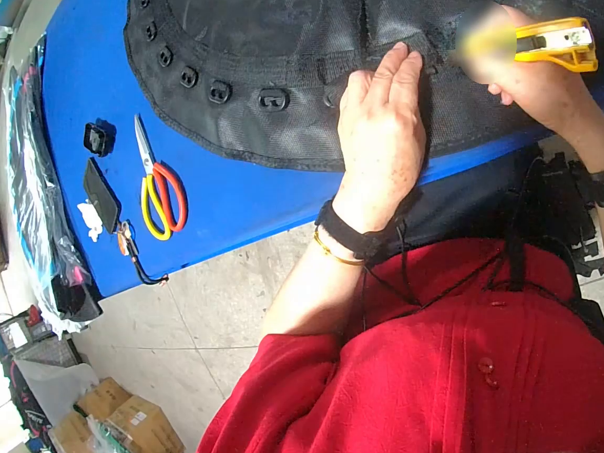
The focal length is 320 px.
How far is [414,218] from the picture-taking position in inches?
15.64

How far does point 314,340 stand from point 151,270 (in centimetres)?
36.5

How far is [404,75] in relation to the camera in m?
0.255

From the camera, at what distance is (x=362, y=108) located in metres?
0.262

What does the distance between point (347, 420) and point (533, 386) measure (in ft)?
0.443

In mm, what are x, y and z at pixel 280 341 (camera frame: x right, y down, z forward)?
(-27, 126, 344)

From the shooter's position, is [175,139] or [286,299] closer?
[286,299]

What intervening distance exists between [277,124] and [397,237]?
204mm

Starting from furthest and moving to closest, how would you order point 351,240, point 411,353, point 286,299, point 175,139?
point 175,139 > point 286,299 > point 351,240 > point 411,353

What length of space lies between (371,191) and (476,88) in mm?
148

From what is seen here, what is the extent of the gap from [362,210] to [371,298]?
13.5cm

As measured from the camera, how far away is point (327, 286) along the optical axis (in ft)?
1.078

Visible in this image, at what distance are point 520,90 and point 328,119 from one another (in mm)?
192

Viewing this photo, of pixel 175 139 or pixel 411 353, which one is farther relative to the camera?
pixel 175 139

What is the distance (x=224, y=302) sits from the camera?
1.538 metres

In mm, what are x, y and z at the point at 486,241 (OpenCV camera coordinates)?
(223, 19, 347)

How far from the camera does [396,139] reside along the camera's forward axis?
253 millimetres

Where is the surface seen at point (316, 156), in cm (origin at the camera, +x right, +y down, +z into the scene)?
(1.4, -7.5, 34.2)

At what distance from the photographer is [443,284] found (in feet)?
1.140

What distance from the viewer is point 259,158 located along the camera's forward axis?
0.385 m

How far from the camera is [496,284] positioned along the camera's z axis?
12.24 inches

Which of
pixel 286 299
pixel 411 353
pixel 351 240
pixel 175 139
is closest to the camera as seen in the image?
pixel 411 353
